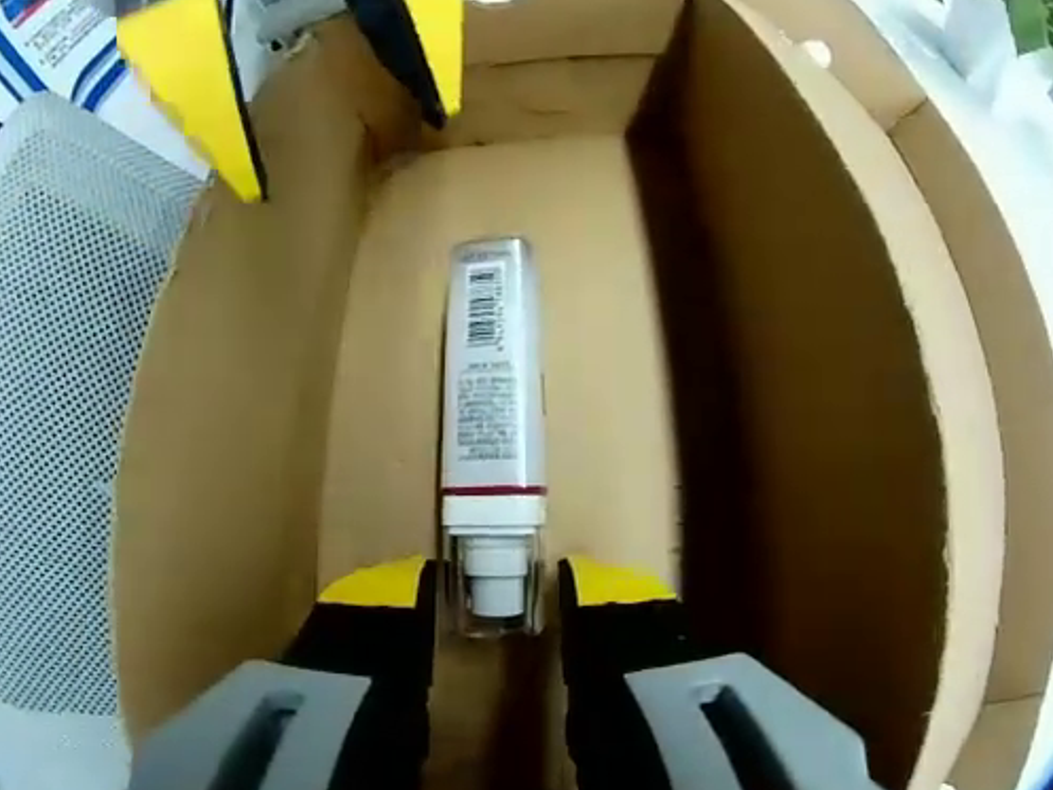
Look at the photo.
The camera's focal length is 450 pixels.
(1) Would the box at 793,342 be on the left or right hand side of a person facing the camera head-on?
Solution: left
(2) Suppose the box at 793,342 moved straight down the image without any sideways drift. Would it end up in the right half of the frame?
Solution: yes
